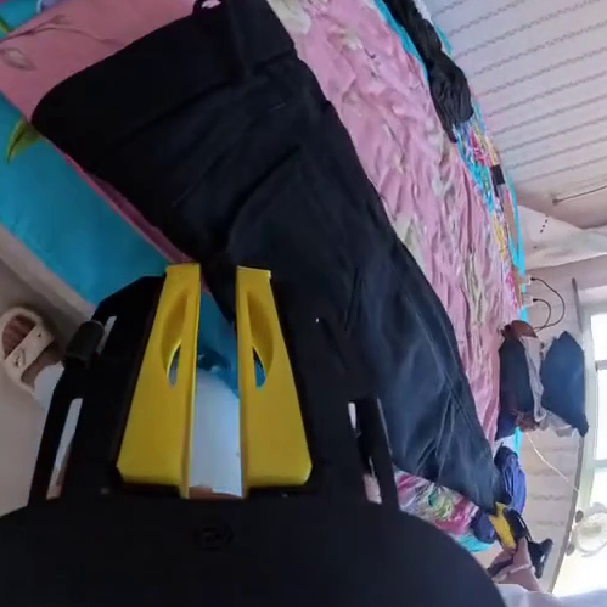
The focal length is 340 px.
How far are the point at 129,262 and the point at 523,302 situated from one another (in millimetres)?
1739

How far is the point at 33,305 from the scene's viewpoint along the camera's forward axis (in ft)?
1.79

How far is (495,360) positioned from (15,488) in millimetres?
1189

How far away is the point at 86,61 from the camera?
153mm

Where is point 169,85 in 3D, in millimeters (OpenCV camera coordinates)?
(-71, -123, 157)

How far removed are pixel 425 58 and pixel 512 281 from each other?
102.3 centimetres

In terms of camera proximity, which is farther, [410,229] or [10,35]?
[410,229]

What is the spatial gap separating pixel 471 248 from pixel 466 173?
239mm

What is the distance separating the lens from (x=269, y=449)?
2.72 inches

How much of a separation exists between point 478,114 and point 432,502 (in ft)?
5.90

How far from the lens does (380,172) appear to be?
419mm

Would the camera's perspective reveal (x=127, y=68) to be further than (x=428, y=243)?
No

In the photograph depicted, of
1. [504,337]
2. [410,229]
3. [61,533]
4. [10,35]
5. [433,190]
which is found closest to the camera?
[61,533]

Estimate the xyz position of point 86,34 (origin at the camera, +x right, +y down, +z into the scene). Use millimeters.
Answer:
(-135, -179, 149)

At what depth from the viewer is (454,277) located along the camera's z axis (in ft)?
2.24

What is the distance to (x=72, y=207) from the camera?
18.6cm

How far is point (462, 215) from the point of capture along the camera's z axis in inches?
30.95

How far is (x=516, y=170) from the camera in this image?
2034mm

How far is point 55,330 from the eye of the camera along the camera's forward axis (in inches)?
21.91

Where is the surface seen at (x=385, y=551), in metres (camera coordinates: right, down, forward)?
(0.016, 0.042, 0.051)

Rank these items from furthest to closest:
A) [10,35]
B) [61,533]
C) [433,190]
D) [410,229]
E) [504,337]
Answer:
[504,337] > [433,190] > [410,229] > [10,35] > [61,533]

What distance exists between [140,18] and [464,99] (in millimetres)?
1190

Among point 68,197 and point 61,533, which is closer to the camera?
point 61,533
